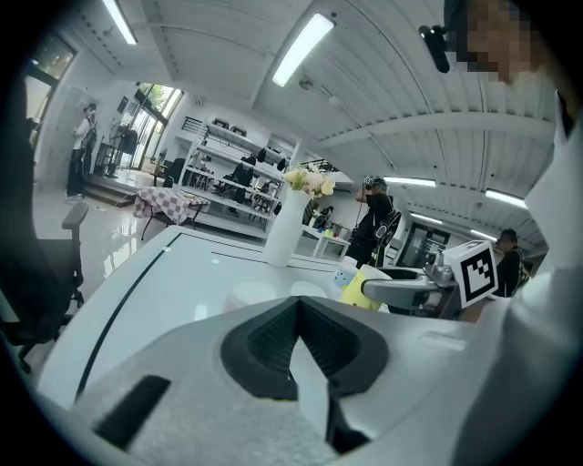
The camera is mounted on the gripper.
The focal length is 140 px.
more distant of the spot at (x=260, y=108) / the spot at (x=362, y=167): spot at (x=362, y=167)
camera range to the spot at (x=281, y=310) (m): 0.09
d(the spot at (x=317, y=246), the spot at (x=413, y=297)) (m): 1.91
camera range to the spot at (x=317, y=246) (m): 2.02
